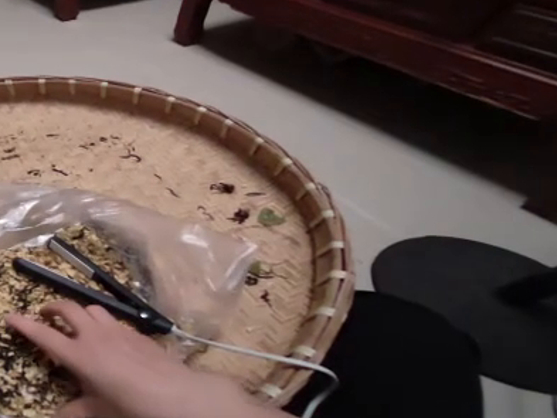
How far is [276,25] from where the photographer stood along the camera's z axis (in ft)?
5.84

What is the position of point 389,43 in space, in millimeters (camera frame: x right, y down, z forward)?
(277, -614, 1570)

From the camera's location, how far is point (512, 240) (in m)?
1.50

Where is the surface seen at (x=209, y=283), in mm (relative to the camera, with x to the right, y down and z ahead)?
(-47, 79, 387)

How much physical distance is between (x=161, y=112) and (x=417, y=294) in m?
0.81

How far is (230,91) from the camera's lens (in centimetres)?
182.9

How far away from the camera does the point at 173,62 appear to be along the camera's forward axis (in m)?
1.83

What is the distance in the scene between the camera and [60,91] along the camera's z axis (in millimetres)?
664

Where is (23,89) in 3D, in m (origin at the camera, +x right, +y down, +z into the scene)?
(-0.362, -0.260, 0.638)

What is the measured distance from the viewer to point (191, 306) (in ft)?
1.49

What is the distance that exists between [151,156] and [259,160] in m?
0.14

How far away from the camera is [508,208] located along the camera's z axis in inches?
63.34

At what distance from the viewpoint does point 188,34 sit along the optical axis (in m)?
1.78

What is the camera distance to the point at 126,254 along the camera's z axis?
18.69 inches
